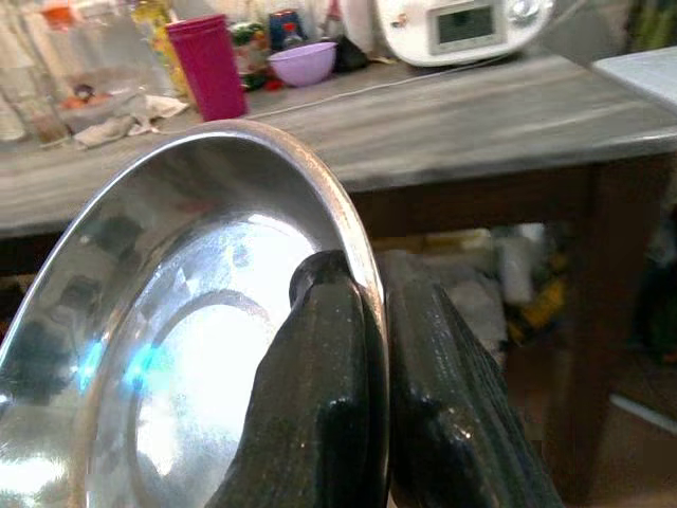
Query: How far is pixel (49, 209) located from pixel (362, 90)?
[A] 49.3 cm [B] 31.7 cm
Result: A
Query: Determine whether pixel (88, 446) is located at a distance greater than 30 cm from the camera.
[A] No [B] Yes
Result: A
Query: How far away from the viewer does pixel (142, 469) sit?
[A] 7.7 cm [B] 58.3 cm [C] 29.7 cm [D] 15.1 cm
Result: D
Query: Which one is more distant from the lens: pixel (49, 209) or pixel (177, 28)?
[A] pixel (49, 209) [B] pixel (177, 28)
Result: B
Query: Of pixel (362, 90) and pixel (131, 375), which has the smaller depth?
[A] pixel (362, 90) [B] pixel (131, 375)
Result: B
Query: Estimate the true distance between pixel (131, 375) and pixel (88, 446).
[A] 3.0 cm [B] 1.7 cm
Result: A
